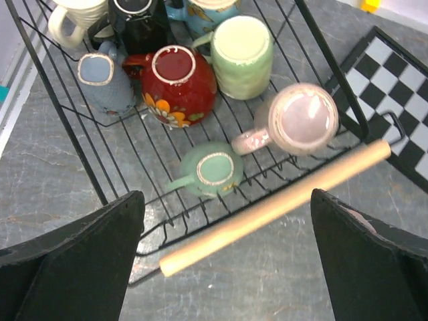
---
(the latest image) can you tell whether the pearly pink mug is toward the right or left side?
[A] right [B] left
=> A
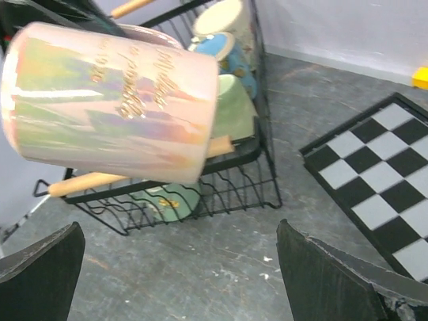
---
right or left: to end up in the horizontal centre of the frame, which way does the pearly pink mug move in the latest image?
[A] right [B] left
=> A
